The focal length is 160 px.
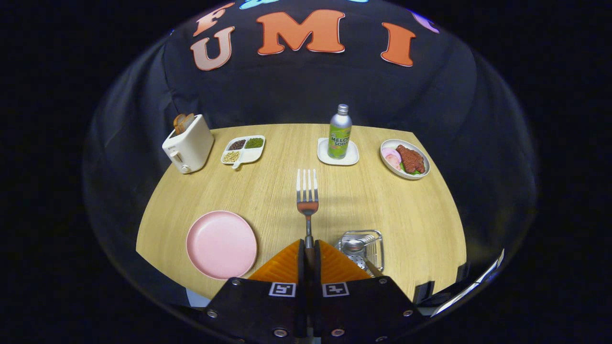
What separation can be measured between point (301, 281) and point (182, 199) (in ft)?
1.682

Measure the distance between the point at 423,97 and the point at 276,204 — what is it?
0.793 metres

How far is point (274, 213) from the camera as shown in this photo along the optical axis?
371mm

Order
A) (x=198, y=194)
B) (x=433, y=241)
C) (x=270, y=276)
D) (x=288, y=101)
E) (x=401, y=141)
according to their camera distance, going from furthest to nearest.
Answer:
(x=288, y=101) > (x=401, y=141) > (x=198, y=194) > (x=433, y=241) > (x=270, y=276)

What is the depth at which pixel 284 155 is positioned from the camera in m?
0.516

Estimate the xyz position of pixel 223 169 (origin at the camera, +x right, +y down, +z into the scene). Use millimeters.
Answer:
(-294, -35, 476)

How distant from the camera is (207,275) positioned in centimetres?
22.4

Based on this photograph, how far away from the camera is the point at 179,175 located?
17.90 inches

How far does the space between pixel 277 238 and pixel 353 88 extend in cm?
67.1

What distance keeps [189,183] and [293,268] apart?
0.535 m

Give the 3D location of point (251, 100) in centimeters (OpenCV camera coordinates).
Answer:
(-27.7, -43.1, 62.8)

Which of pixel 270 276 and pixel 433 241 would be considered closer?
pixel 270 276

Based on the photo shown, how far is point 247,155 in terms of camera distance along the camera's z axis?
19.70 inches

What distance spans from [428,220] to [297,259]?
412 mm

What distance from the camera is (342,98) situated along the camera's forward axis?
585mm

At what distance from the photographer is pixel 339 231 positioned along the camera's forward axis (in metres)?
0.334

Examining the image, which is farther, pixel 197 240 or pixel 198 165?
pixel 198 165

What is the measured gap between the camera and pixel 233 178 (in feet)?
1.471

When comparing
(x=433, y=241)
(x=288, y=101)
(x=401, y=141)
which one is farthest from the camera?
(x=288, y=101)

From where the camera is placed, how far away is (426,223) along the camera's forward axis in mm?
325

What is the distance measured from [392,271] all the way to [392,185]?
275 millimetres

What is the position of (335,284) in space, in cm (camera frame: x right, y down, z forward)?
(1.4, 6.5, 6.4)

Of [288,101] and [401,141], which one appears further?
[288,101]
